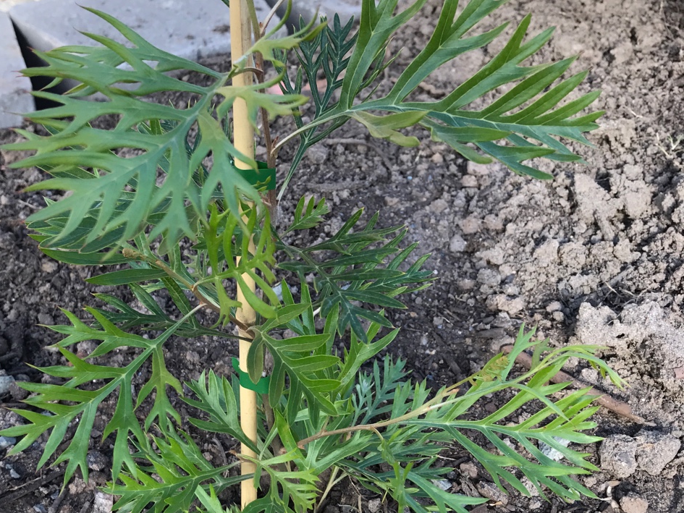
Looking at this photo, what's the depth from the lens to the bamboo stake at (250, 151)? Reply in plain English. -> About 873 millimeters from the camera.
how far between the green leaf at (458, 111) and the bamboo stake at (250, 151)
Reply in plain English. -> It's about 161 millimeters.
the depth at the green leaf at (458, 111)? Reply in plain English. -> It's 844 millimeters away.
